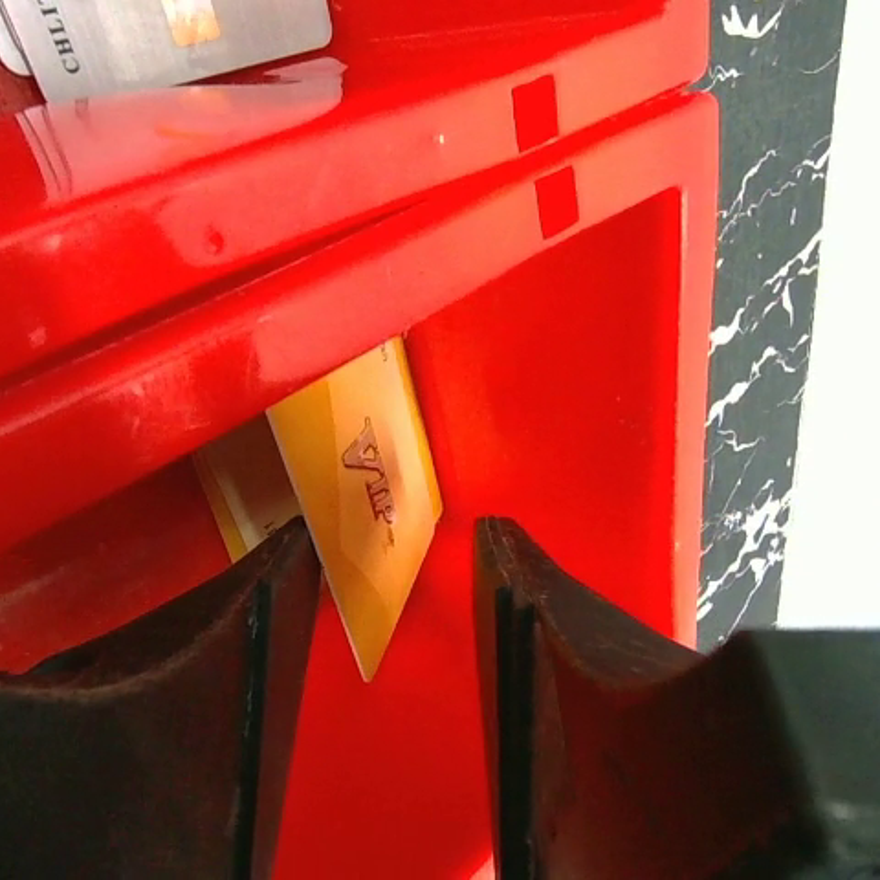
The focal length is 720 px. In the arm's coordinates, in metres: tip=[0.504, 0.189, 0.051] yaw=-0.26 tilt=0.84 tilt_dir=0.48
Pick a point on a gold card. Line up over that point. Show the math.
Gold card: at (352, 444)
Spot straight below the gripper: (382, 521)
Gap right in the picture ≈ -0.006 m
Gap up in the picture ≈ 0.018 m
Picture right, in the arm's axes = (cos(yaw), sin(yaw)) = (cos(-0.26), sin(-0.26)) = (0.966, -0.257)
Picture up, in the arm's axes = (-sin(yaw), cos(yaw)) = (0.257, 0.966)
Move = gap right × picture right + gap up × picture up = -0.006 × (0.966, -0.257) + 0.018 × (0.257, 0.966) = (-0.001, 0.019) m
Target = tip + move = (0.504, 0.189) + (-0.001, 0.019) = (0.503, 0.208) m
Length of the move = √((-0.001)² + 0.019²) = 0.019 m
Already lined up (within 0.02 m)? 0.019 < 0.02, so yes
